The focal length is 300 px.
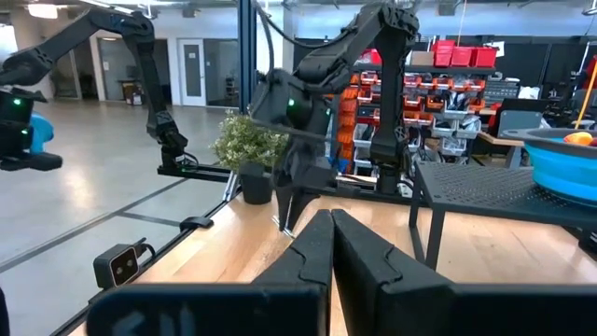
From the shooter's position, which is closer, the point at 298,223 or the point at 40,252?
the point at 298,223

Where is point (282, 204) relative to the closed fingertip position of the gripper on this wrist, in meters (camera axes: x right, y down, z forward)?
(-0.037, 0.036, 0.359)

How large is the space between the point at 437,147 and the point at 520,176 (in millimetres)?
1847

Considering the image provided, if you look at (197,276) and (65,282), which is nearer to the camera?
(197,276)

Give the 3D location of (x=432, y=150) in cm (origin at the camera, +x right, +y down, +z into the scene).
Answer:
(100.0, -14.3, 225.9)

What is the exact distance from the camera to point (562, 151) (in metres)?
0.383

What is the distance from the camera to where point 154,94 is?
2.517ft

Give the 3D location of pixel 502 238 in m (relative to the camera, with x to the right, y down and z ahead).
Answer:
(0.393, 0.133, 0.579)

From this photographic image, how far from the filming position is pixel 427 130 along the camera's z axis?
7.216ft

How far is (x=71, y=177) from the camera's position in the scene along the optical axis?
3.087m

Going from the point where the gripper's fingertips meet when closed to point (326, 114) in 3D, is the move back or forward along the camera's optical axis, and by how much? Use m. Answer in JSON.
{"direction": "forward", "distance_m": 0.337}

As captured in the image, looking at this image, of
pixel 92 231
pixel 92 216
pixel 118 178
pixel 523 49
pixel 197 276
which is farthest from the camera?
pixel 523 49

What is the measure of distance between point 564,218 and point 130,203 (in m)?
2.817

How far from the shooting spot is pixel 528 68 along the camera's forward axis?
3789 millimetres

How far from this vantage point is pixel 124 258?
407 millimetres

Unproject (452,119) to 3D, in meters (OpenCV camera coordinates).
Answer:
(1.073, -0.348, 2.096)

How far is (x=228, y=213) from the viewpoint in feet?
2.122

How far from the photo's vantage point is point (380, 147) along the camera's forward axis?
2.270ft

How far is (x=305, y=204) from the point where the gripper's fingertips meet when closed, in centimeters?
36.9

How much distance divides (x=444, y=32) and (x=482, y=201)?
4.715m

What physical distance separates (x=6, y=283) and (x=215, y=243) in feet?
5.939

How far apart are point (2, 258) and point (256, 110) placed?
228.7 centimetres

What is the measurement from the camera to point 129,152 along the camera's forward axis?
4094 millimetres

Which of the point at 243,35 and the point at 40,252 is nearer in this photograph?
the point at 243,35

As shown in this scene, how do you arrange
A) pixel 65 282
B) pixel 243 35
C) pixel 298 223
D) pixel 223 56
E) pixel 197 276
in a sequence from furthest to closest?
pixel 223 56 > pixel 65 282 > pixel 243 35 > pixel 298 223 > pixel 197 276

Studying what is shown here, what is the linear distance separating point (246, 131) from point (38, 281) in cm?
175.9

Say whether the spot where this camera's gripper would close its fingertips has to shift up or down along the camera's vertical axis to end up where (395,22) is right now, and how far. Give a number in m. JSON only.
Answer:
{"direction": "up", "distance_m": 0.291}
